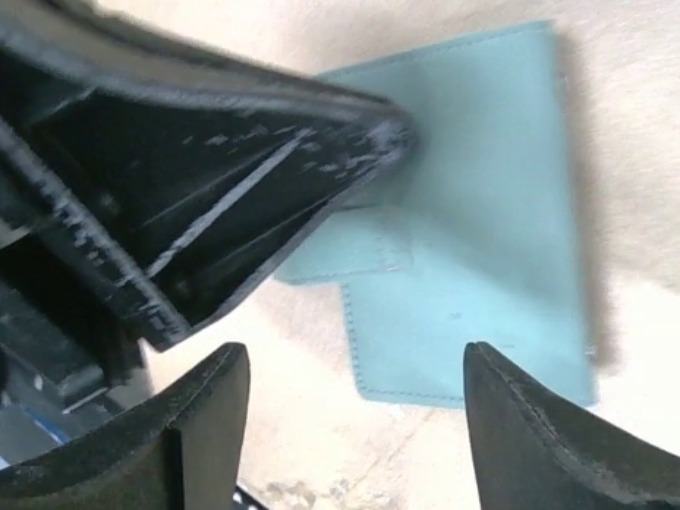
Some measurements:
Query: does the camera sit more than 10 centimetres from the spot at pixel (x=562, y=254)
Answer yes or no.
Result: Yes
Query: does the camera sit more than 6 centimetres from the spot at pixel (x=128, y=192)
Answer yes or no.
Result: Yes
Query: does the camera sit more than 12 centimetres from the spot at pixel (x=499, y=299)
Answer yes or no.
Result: Yes
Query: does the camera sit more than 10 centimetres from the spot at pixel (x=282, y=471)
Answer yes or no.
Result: Yes
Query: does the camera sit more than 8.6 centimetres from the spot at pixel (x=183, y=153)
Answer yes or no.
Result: Yes
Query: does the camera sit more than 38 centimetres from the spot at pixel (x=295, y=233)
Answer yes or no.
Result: No
